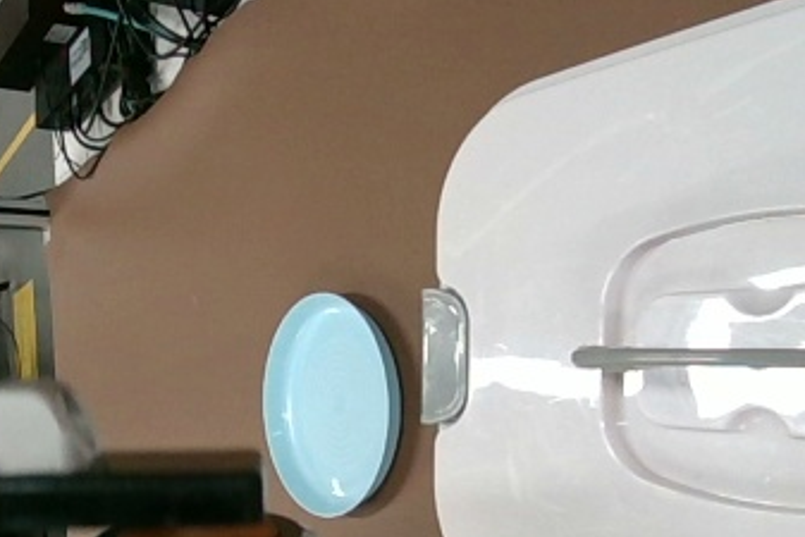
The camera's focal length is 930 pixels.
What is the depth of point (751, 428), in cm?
30.7
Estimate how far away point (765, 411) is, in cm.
30.3
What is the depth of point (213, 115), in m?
0.95
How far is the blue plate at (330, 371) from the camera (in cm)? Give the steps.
Physical size ≈ 17.8 cm
Edges: (332, 294), (332, 516)
Size in the image = 516 − 294 = 222 px
Depth = focal length × physical size / size in the image = 930 × 17.8 / 222 = 74.6 cm
